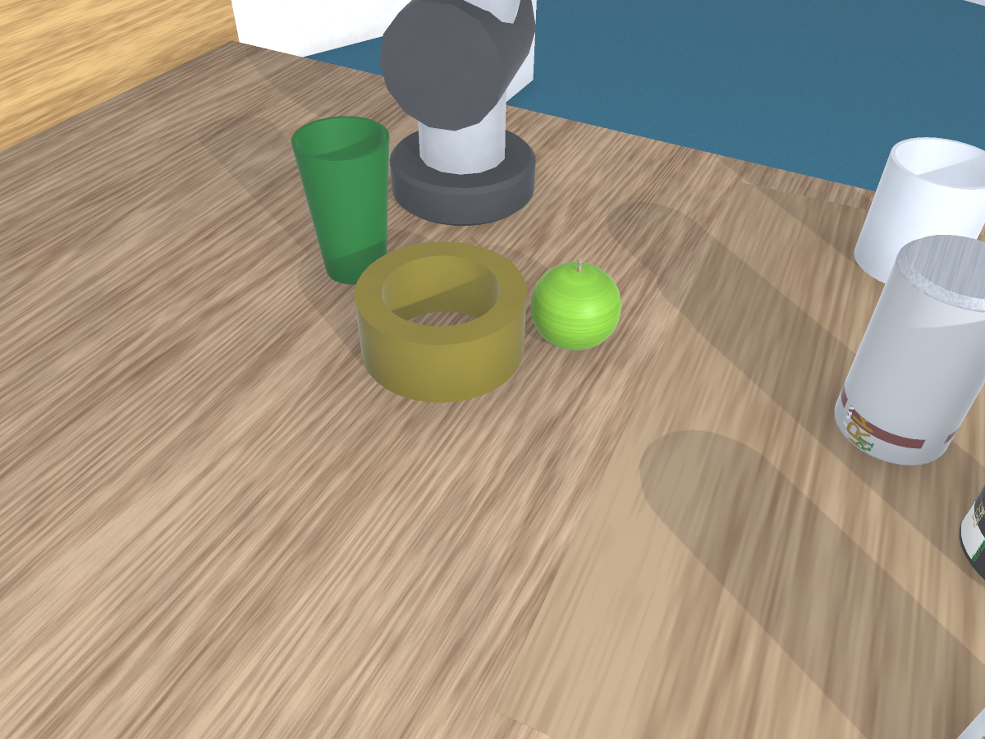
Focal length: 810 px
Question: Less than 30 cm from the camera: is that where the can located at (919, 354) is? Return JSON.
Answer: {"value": false}

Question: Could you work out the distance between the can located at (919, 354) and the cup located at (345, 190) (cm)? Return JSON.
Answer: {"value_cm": 36.1}

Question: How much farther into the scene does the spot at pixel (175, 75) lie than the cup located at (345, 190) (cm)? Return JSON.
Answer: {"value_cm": 34.0}

